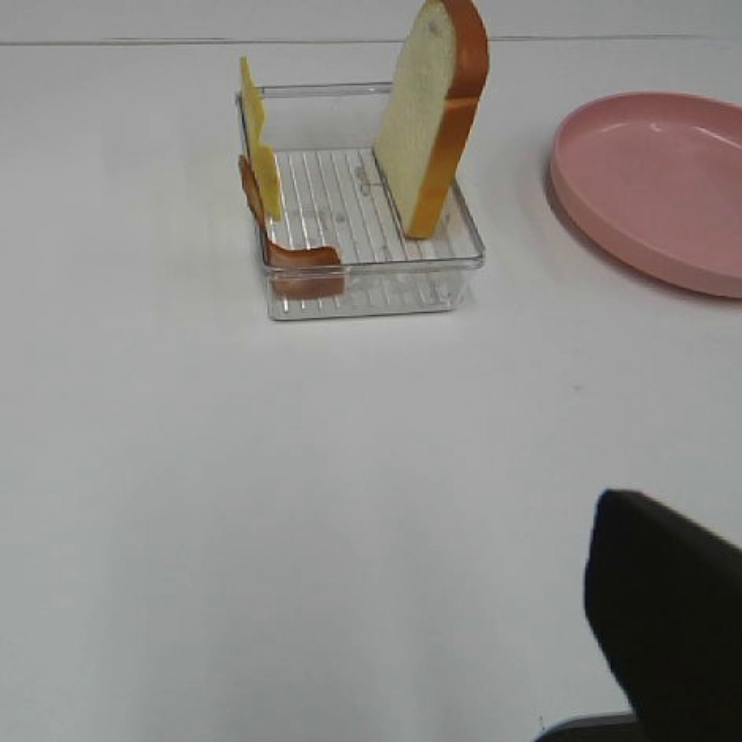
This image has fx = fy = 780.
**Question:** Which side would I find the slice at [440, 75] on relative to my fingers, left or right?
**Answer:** Right for the slice at [440, 75].

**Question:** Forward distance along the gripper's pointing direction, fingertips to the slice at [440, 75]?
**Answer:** The slice at [440, 75] is 15.4 in ahead.

